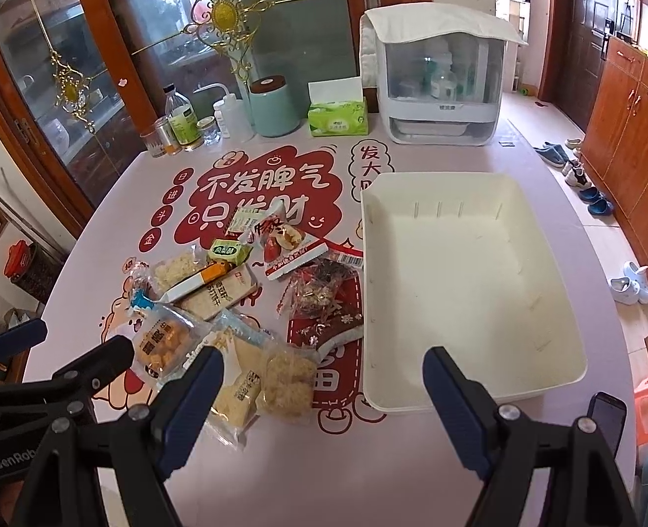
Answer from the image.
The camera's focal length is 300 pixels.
Seen from the camera, the surface at (473, 459) lies at a depth of 67 mm.
Seen from the camera, the surface at (257, 39) lies at a depth of 589 mm.
Seen from the camera, the surface at (281, 182) lies at a depth of 582 mm.
Seen from the camera, the surface at (129, 393) lies at a depth of 361 mm.
Seen from the camera, the surface at (93, 299) lies at a depth of 483 mm.
Seen from the camera, the surface at (341, 263) lies at a depth of 433 mm.
From the viewpoint of this photo, the surface at (378, 149) is 605 mm away.
